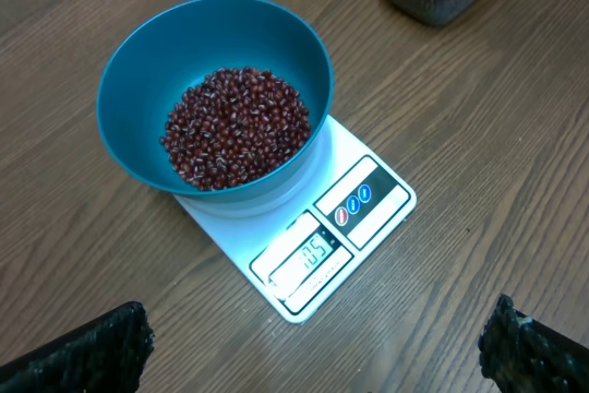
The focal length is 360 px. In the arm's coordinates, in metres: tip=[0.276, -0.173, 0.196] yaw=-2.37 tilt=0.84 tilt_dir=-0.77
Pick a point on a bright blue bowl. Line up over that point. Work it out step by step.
Bright blue bowl: at (211, 34)
Going straight down, the gripper lands at: (330, 335)
Offset right in the picture ≈ -0.099 m
Offset up in the picture ≈ 0.233 m
Picture right, in the arm's axes = (cos(yaw), sin(yaw)) = (cos(-2.37), sin(-2.37)) = (-0.717, -0.697)
Picture up, in the arm's axes = (-sin(yaw), cos(yaw)) = (0.697, -0.717)
Move = offset right × picture right + offset up × picture up = -0.099 × (-0.717, -0.697) + 0.233 × (0.697, -0.717) = (0.233, -0.098) m
New position = tip + move = (0.276, -0.173) + (0.233, -0.098) = (0.509, -0.271) m
Length of the move = √(0.233² + (-0.098)²) = 0.253 m
Already lined up (within 0.02 m)? 0.253 ≥ 0.02, so no
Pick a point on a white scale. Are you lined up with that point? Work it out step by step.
White scale: at (298, 235)
Going straight down, the gripper lands at: (330, 335)
Offset right in the picture ≈ -0.027 m
Offset up in the picture ≈ 0.077 m
Picture right, in the arm's axes = (cos(yaw), sin(yaw)) = (cos(-2.37), sin(-2.37)) = (-0.717, -0.697)
Picture up, in the arm's axes = (-sin(yaw), cos(yaw)) = (0.697, -0.717)
Move = offset right × picture right + offset up × picture up = -0.027 × (-0.717, -0.697) + 0.077 × (0.697, -0.717) = (0.073, -0.036) m
New position = tip + move = (0.276, -0.173) + (0.073, -0.036) = (0.349, -0.209) m
Length of the move = √(0.073² + (-0.036)²) = 0.081 m
Lined up (within 0.02 m)? 0.081 ≥ 0.02, so no
